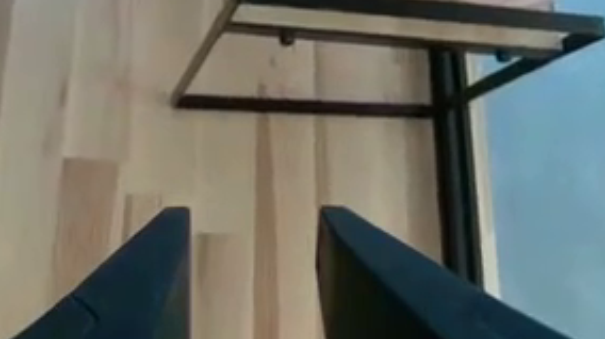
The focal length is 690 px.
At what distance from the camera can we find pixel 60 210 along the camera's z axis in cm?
43.8

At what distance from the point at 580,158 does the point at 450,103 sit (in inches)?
48.60

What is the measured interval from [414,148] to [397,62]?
6.8 cm

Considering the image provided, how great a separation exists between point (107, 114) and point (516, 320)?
1.376 feet

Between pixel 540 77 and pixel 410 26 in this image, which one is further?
pixel 540 77

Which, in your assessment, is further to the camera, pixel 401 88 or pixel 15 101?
pixel 401 88

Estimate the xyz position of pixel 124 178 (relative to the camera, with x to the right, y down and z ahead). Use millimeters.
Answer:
(-120, 6, 457)

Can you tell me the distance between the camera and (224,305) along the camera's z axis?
0.463 meters

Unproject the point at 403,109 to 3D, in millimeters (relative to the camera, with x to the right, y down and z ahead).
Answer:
(74, -46, 537)

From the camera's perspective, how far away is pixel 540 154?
1.626 meters

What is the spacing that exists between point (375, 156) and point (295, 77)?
3.26 inches

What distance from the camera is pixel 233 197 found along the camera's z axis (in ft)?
1.575

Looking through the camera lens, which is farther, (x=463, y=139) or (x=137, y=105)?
(x=463, y=139)

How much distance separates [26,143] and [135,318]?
1.334ft

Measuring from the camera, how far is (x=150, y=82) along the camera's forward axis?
476 millimetres

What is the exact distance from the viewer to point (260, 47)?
1.674 ft

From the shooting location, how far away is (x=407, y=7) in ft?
1.129

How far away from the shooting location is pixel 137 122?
0.467 meters

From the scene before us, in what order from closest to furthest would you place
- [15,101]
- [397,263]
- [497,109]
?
[397,263], [15,101], [497,109]

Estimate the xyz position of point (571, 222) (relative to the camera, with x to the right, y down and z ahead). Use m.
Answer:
(0.574, 0.111, 1.611)

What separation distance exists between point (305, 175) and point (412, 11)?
18.4 centimetres

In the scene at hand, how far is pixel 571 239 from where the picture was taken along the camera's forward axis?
1601 mm

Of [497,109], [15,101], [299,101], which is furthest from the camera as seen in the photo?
[497,109]
